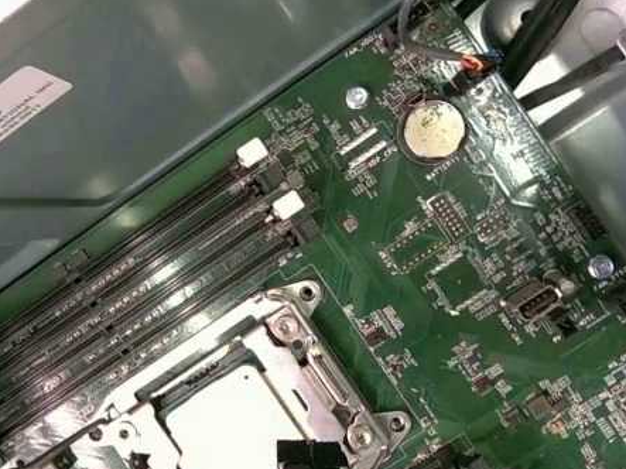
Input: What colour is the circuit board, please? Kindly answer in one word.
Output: Green
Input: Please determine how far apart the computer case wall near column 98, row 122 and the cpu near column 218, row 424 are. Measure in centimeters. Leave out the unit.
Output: 11.9
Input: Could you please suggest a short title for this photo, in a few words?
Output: Motherboard inside a computer case
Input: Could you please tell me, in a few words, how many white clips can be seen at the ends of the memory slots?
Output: Two white clips
